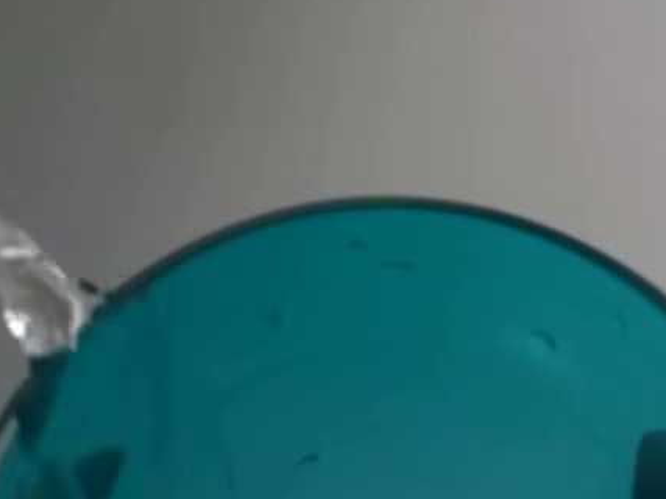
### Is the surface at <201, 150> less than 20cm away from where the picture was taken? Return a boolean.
False

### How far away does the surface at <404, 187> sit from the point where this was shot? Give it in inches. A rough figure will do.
14in.

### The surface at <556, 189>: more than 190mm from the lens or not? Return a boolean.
True

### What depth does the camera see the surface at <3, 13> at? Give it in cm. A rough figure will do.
38cm.

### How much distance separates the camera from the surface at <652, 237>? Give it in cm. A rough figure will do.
35cm.

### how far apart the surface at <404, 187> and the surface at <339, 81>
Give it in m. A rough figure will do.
0.05m.

